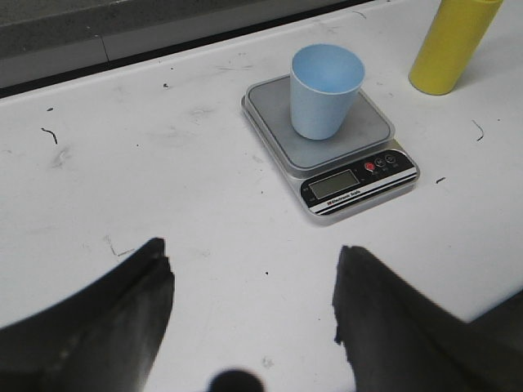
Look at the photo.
Q: Verify: width of the cup at [328, 73] > 0.2 m?
A: no
Q: Can u tell how long the cup at [328, 73] is
(Unit: m)
A: 0.099 m
